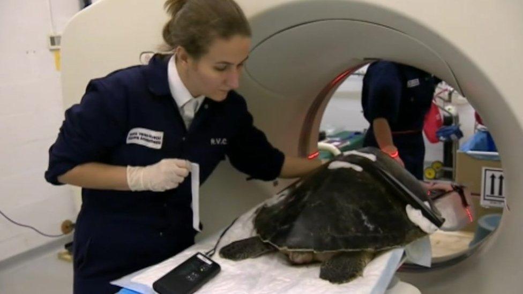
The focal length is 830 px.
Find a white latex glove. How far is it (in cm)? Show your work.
Location: (158, 175)
Edges: (127, 181), (190, 167)
Size in the image = sqrt((190 - 127)^2 + (181 - 167)^2) = 65 px
Physical size ≈ 17.0 cm
Distance from the camera = focal length * physical size / size in the image = 830 * 17.0 / 65 = 217.1 cm
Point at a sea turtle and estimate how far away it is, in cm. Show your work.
Location: (340, 216)
Edges: (221, 255), (424, 189)
Size in the image = sqrt((424 - 221)^2 + (255 - 189)^2) = 213 px
Physical size ≈ 57.3 cm
Distance from the camera = focal length * physical size / size in the image = 830 * 57.3 / 213 = 223.3 cm
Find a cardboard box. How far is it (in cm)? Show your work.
Location: (473, 183)
Edges: (469, 155), (475, 230)
Size in the image = sqrt((475 - 469)^2 + (230 - 155)^2) = 75 px
Physical size ≈ 36.2 cm
Distance from the camera = focal length * physical size / size in the image = 830 * 36.2 / 75 = 400.6 cm
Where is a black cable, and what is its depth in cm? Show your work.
Location: (218, 241)
Edges: (207, 256), (236, 217)
Size in the image = sqrt((236 - 207)^2 + (256 - 217)^2) = 49 px
Physical size ≈ 13.4 cm
Distance from the camera = focal length * physical size / size in the image = 830 * 13.4 / 49 = 227.0 cm
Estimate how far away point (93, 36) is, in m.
2.626
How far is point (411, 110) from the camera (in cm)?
347.1
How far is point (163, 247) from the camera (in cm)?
236.8
